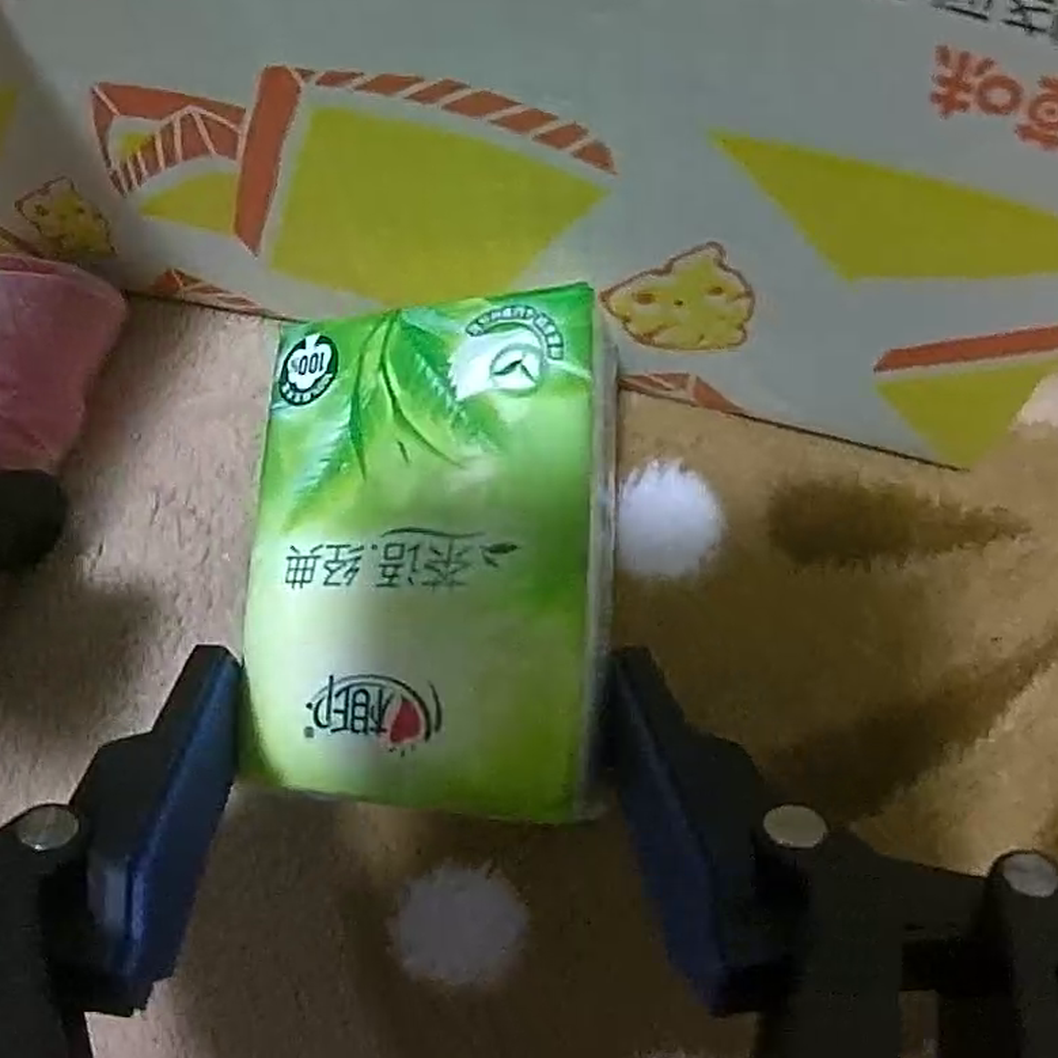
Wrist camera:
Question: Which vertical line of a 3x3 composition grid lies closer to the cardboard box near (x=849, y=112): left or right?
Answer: right

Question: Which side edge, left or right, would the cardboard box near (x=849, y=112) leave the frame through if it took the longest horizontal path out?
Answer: left

